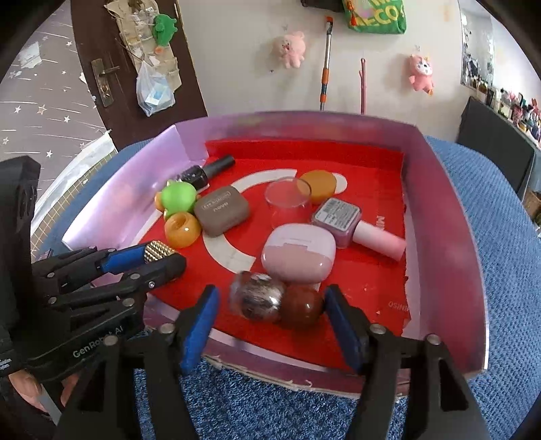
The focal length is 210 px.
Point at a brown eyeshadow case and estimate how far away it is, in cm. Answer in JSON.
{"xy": [224, 208], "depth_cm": 18.5}
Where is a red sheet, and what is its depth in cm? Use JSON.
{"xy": [371, 280], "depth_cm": 13.6}
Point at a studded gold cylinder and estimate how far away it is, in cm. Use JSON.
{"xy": [156, 251], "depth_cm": 15.2}
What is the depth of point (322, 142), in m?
0.21
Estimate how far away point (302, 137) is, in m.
0.22
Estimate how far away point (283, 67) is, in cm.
94.1
